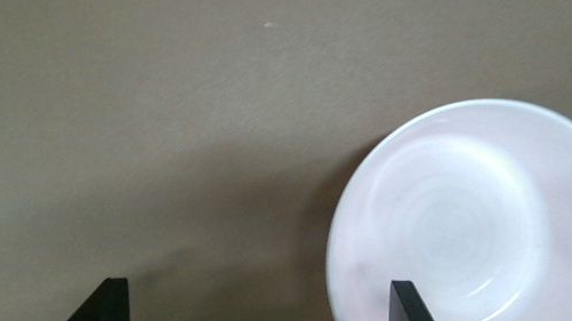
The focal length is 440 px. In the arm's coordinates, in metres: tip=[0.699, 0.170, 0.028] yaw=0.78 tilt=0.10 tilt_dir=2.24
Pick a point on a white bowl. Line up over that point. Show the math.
White bowl: pixel (492, 202)
Spot straight below the gripper: (265, 261)
Offset right in the image ≈ 0.105 m
Offset up in the image ≈ 0.023 m
Image right, in the arm's axes = (cos(yaw), sin(yaw)) = (cos(0.78), sin(0.78)) = (0.711, 0.703)
Image up, in the arm's axes = (-sin(yaw), cos(yaw)) = (-0.703, 0.711)
Move = offset right * image right + offset up * image up = 0.105 * (0.711, 0.703) + 0.023 * (-0.703, 0.711) = (0.058, 0.090) m
Goal = tip + move = (0.699, 0.170) + (0.058, 0.090) = (0.757, 0.260) m
Length of the move = sqrt(0.058^2 + 0.090^2) = 0.107 m
Lined up before the move (within 0.02 m)? 0.107 >= 0.02, so no
